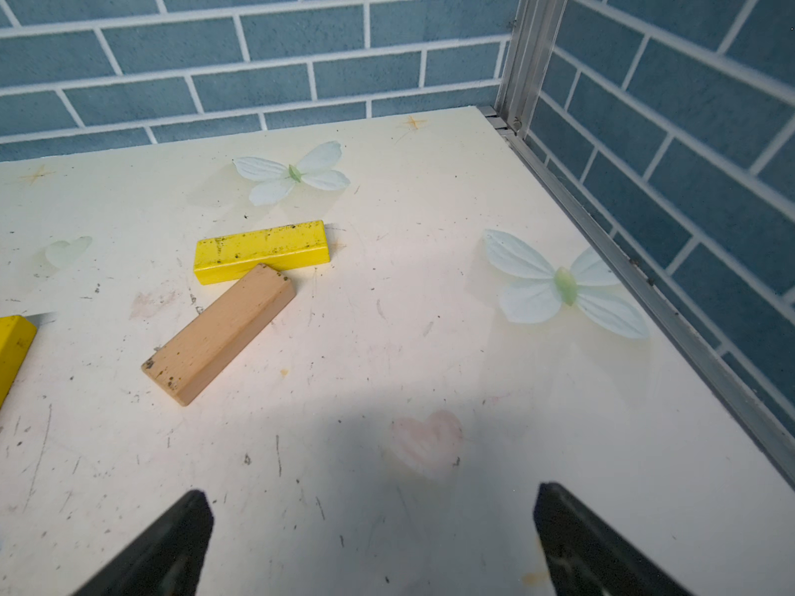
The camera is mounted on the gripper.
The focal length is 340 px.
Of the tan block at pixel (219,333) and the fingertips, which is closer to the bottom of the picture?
the fingertips
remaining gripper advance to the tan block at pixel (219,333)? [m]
0.104
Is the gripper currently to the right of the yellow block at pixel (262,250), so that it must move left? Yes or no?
yes
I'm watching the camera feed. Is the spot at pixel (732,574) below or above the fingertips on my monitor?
below
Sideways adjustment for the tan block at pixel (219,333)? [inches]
left by 3.4
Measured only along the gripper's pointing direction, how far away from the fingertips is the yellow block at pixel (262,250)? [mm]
163
